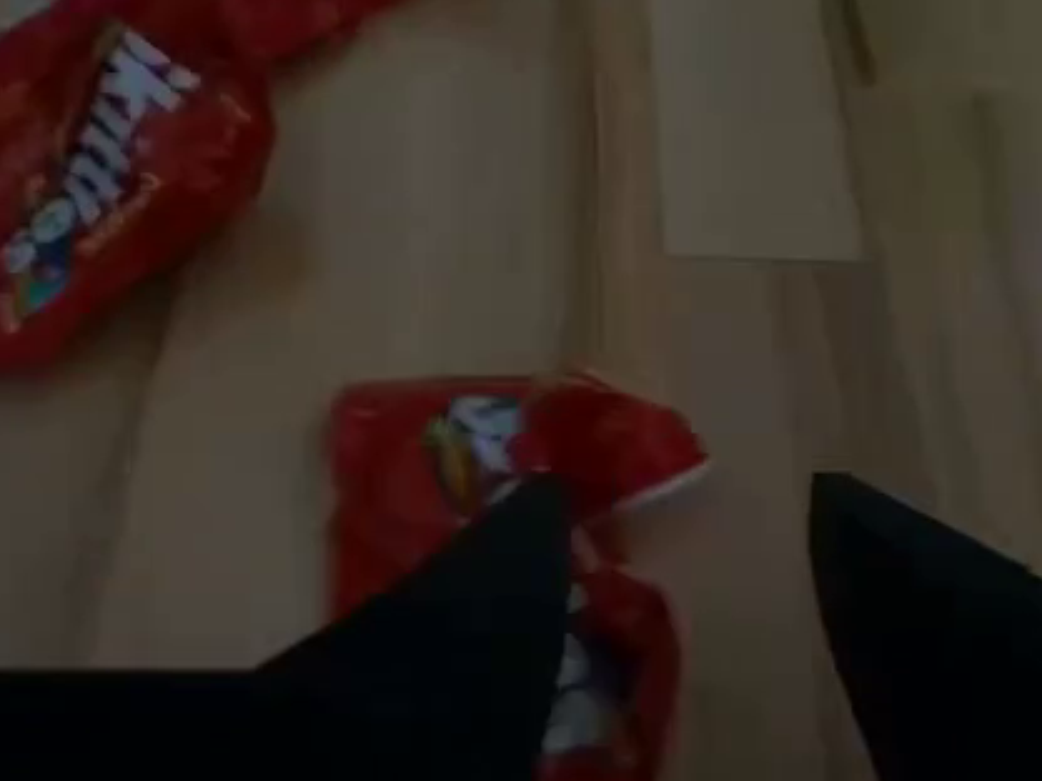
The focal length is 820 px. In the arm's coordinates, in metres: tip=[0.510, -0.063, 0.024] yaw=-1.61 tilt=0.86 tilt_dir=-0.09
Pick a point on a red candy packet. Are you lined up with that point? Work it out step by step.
Red candy packet: pixel (78, 153)
Where the gripper would land if it went straight down: (669, 566)
Offset right in the picture ≈ -0.106 m
Offset up in the picture ≈ 0.065 m
Picture right, in the arm's axes = (cos(yaw), sin(yaw)) = (cos(-1.61), sin(-1.61)) = (-0.039, -0.999)
Picture up, in the arm's axes = (-sin(yaw), cos(yaw)) = (0.999, -0.039)
Move = offset right × picture right + offset up × picture up = -0.106 × (-0.039, -0.999) + 0.065 × (0.999, -0.039) = (0.069, 0.103) m
New position = tip + move = (0.510, -0.063) + (0.069, 0.103) = (0.579, 0.040) m
Distance to move = √(0.069² + 0.103²) = 0.124 m
Lined up (within 0.02 m)? 0.124 ≥ 0.02, so no
